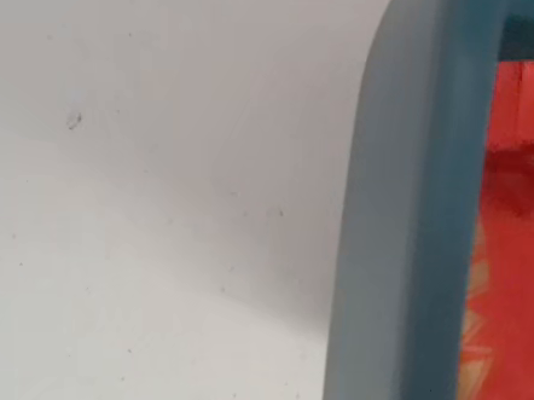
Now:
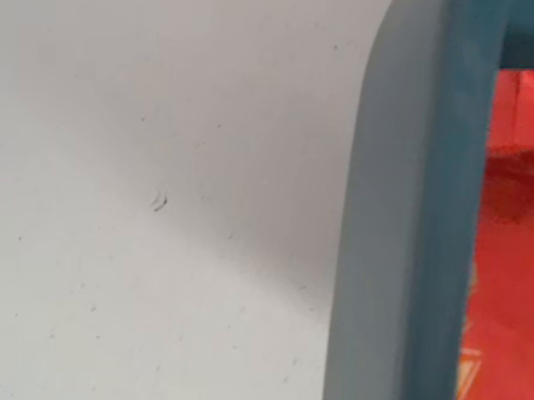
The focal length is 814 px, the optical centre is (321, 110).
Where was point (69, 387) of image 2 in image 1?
[14, 302]
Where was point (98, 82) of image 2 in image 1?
out of view
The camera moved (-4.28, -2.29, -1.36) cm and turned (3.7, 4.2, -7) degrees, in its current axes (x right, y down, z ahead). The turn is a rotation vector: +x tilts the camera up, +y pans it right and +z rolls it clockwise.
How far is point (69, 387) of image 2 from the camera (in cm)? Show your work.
Same point in image 1: (14, 302)
Lens distortion: small, but non-square pixels can throw off triangulation
Estimated depth: about 26.1 cm
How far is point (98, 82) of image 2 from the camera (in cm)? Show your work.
Same point in image 1: out of view, so can't triangulate
Estimated depth: about 28.5 cm
